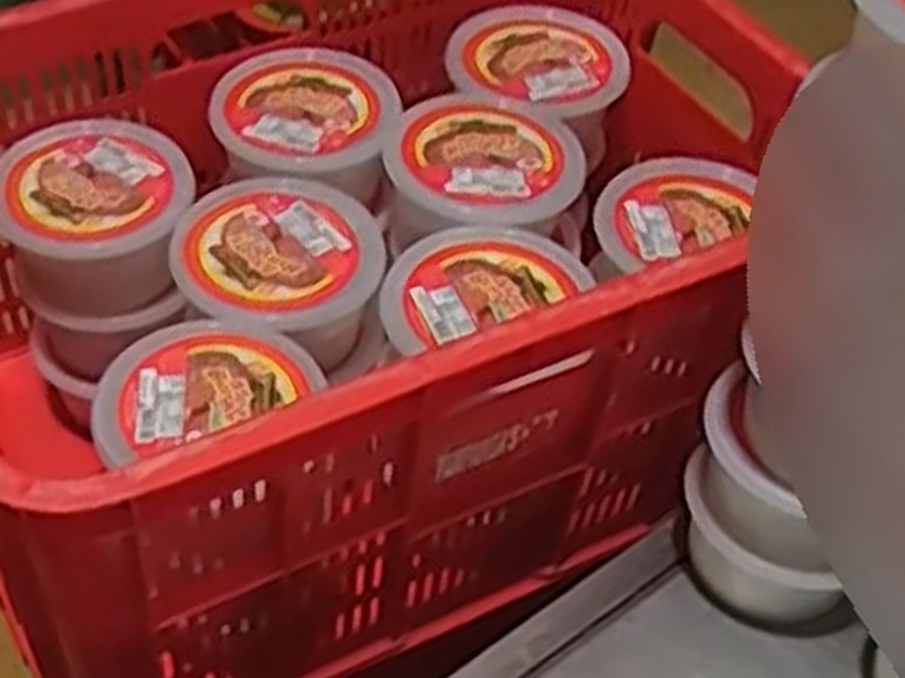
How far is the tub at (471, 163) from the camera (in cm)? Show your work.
Edge pixels: (384, 171), (586, 171)
Physical size ≈ 12.4 cm
Size in pixels = 586 − 384 = 202 px
Focal length ≈ 1230 px
Distance from the camera = focal length × physical size ÷ size in pixels = 1230 × 12.4 ÷ 202 = 75.5 cm
